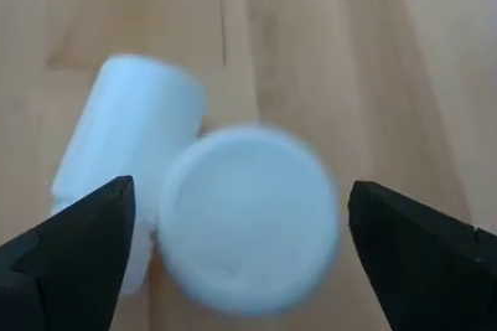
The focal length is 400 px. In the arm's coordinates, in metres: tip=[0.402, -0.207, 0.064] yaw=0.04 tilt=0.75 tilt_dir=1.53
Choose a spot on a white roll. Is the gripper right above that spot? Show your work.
White roll: at (125, 150)
Spot straight below the gripper: (242, 194)
Offset right in the image ~ -0.033 m
Offset up in the image ~ 0.014 m
Image right, in the arm's axes = (cos(yaw), sin(yaw)) = (cos(0.04), sin(0.04)) = (0.999, 0.040)
Image up, in the arm's axes = (-sin(yaw), cos(yaw)) = (-0.040, 0.999)
Move = offset right * image right + offset up * image up = -0.033 * (0.999, 0.040) + 0.014 * (-0.040, 0.999) = (-0.034, 0.013) m
Target = tip + move = (0.402, -0.207) + (-0.034, 0.013) = (0.368, -0.194) m
Length of the move = sqrt((-0.034)**2 + 0.013**2) = 0.036 m
Lined up (within 0.02 m)? 0.036 >= 0.02, so no
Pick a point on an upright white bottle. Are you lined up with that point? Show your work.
Upright white bottle: at (250, 218)
Spot straight below the gripper: (242, 194)
Offset right in the image ~ -0.002 m
Offset up in the image ~ -0.011 m
Image right, in the arm's axes = (cos(yaw), sin(yaw)) = (cos(0.04), sin(0.04)) = (0.999, 0.040)
Image up, in the arm's axes = (-sin(yaw), cos(yaw)) = (-0.040, 0.999)
Move = offset right * image right + offset up * image up = -0.002 * (0.999, 0.040) + (-0.011) * (-0.040, 0.999) = (-0.002, -0.011) m
Target = tip + move = (0.402, -0.207) + (-0.002, -0.011) = (0.400, -0.218) m
Length of the move = sqrt((-0.002)**2 + (-0.011)**2) = 0.011 m
Lined up (within 0.02 m)? 0.011 < 0.02, so yes
